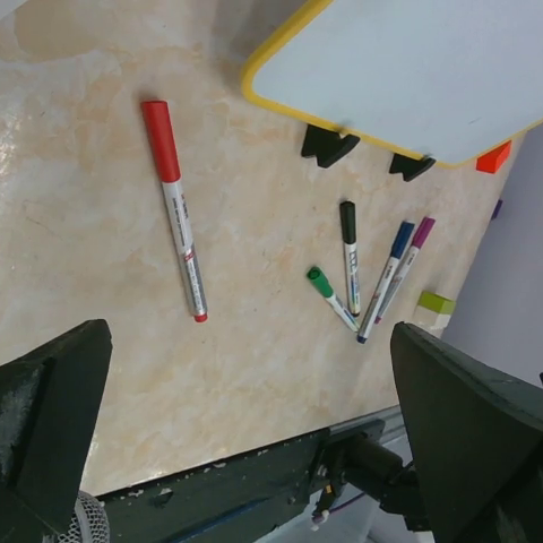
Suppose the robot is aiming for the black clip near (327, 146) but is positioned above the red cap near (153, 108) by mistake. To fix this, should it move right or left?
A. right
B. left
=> A.
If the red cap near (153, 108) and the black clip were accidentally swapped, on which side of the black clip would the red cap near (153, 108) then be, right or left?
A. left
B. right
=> B.
